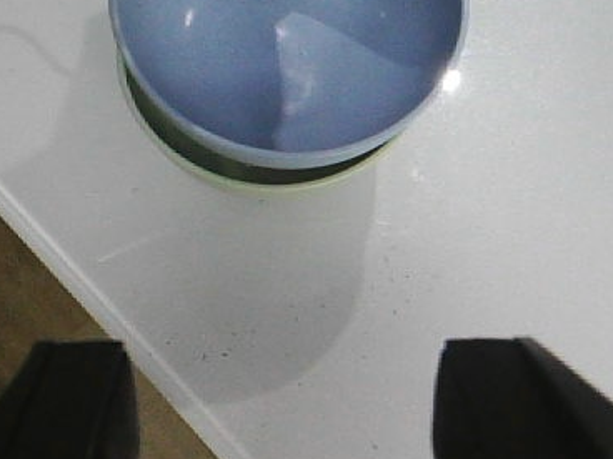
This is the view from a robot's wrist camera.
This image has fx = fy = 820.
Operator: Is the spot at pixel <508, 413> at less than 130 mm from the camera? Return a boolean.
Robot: true
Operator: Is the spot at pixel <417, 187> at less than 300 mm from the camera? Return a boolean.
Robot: false
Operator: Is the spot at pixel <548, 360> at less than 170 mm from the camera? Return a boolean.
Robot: true
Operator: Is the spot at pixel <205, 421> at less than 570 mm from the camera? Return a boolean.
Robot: true
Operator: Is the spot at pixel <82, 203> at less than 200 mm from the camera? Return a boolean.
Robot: false
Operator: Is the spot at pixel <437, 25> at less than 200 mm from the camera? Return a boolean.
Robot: false
